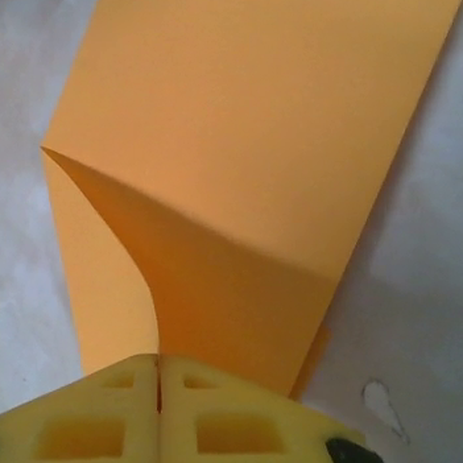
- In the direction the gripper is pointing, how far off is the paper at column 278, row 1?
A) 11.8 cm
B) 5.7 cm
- B) 5.7 cm
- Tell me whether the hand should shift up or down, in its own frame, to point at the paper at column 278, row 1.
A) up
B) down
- A) up
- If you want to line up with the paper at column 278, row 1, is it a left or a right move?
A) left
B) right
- B) right
